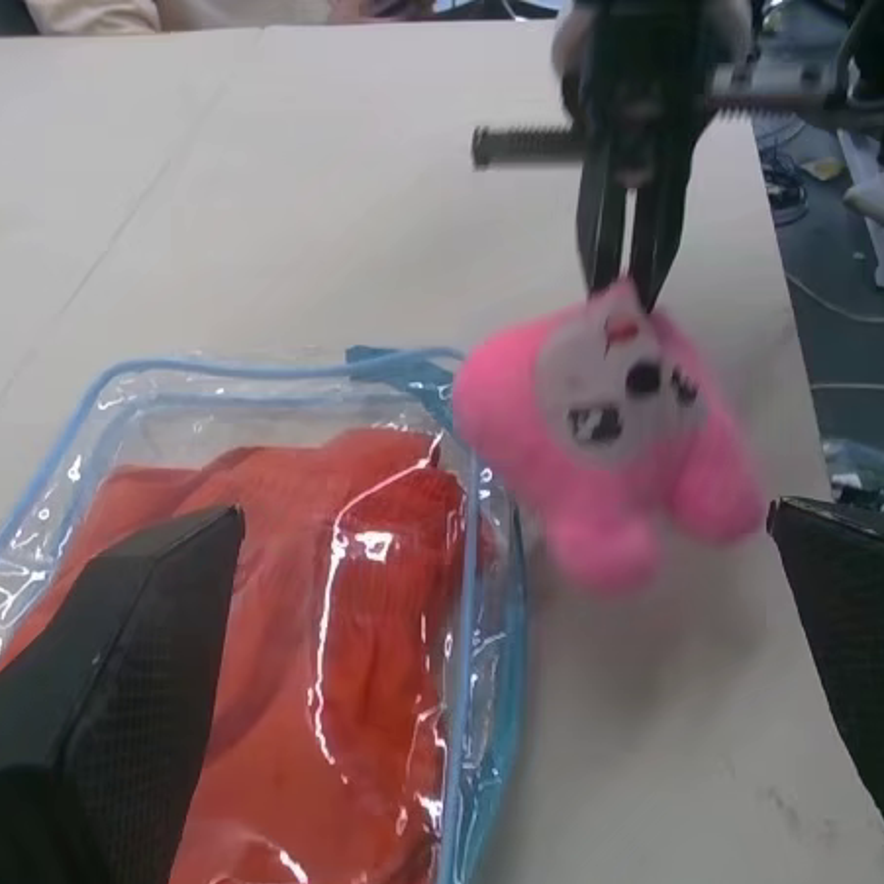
The breadth of the pink plush charm is about 2.8 in.
